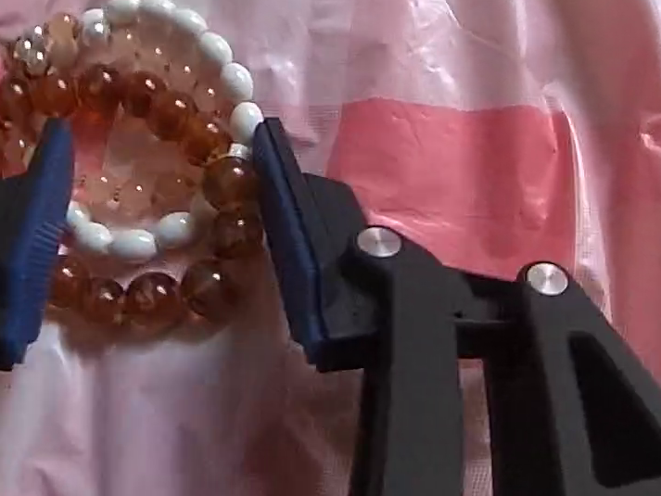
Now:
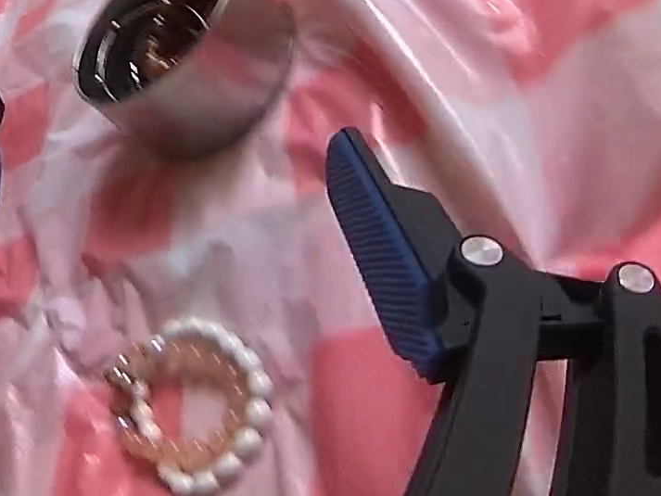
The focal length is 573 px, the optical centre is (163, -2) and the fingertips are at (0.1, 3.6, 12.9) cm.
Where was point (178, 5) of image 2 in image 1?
out of view
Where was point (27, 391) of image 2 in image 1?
out of view
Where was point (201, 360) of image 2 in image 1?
[159, 62]
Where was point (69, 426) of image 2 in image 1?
out of view
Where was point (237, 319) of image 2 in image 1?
[238, 25]
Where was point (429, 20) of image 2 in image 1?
out of view
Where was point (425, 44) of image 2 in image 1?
out of view
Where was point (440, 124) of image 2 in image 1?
out of view
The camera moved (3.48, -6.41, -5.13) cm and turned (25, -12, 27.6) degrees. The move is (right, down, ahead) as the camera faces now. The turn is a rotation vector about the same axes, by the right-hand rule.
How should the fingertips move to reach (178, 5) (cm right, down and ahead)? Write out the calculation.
In image 1: out of view, so can't triangulate
Estimated depth ≈ 29.1 cm
Right of the camera = (x - centre x) × depth / focal length = (178 - 163) × 29.1 / 573 = 0.8 cm
Down from the camera = (y - centre y) × depth / focal length = (5 - (-2)) × 29.1 / 573 = 0.4 cm
From the fingertips = (right, down, depth) - fingertips = (0.8, 0.4, 29.1) - (0.1, 3.6, 12.9) = (0.7, -3.2, 16.2) cm
Between the fingers? no
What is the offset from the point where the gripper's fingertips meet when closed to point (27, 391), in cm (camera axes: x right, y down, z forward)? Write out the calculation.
In image 1: out of view, so can't triangulate
Estimated depth ≈ 20.6 cm
Right of the camera ≈ -6.1 cm
Down from the camera ≈ 17.6 cm
From the fingertips = (right, down, depth) - fingertips = (-6.1, 17.6, 20.6) - (0.1, 3.6, 12.9) = (-6.2, 14.0, 7.7) cm
Between the fingers? no
